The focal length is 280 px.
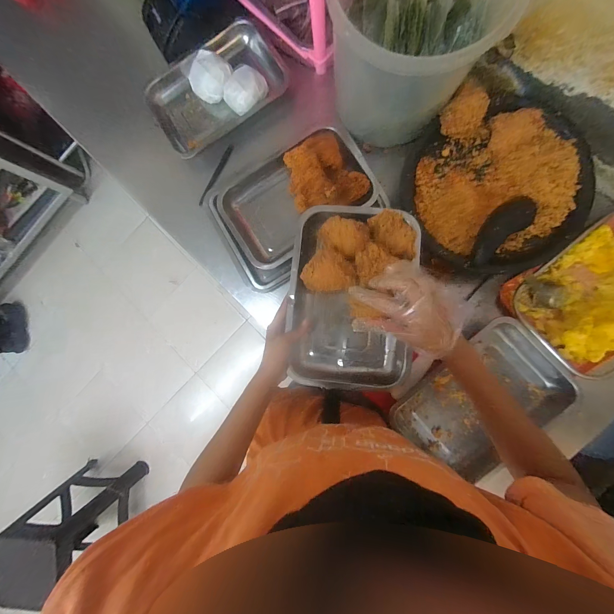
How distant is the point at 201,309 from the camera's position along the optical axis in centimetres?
143.7

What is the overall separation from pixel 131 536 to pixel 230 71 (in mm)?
795

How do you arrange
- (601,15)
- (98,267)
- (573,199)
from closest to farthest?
(601,15)
(573,199)
(98,267)

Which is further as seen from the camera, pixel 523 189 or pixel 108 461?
pixel 108 461

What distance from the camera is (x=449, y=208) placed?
0.54 metres

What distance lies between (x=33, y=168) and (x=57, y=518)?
5.245ft

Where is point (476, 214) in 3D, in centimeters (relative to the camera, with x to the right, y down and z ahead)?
(33.1, -18.1, 53.8)

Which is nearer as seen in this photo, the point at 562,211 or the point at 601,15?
the point at 601,15

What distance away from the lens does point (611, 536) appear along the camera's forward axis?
0.777 feet

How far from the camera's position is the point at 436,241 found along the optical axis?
0.53 meters

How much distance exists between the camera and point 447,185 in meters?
0.55

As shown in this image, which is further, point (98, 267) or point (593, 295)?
point (98, 267)

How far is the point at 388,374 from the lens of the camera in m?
0.47

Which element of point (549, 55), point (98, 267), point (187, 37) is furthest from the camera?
point (98, 267)

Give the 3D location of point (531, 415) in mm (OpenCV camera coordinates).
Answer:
(436, 211, 535)

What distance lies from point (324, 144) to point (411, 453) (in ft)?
1.79

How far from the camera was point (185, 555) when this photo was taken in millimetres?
208

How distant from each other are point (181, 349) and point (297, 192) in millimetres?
1197

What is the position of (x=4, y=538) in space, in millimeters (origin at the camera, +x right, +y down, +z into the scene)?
(-1175, 901, 1070)

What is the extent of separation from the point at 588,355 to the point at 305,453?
22.10 inches

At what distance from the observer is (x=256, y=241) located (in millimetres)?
592

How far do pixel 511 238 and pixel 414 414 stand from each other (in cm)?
39.4

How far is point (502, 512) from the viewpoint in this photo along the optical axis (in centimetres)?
23.9
